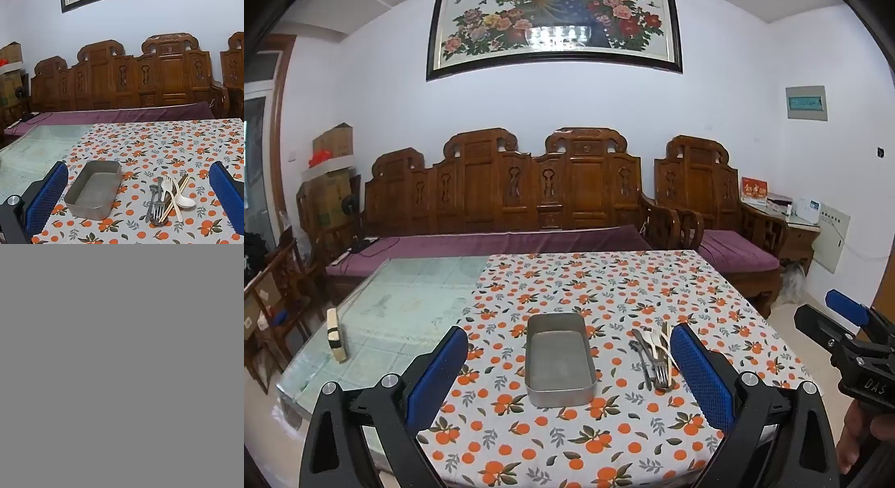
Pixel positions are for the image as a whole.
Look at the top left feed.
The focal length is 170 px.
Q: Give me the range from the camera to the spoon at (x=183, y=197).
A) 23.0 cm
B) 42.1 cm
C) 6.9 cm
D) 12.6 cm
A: B
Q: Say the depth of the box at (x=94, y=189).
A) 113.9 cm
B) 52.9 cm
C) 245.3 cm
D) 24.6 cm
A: B
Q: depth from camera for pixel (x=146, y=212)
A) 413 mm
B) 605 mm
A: A
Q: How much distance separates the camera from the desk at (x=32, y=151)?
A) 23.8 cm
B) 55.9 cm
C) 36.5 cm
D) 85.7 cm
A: D
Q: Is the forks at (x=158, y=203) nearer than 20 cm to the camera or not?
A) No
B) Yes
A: A
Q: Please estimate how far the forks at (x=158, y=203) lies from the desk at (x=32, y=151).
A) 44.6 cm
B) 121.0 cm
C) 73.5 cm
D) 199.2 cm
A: C
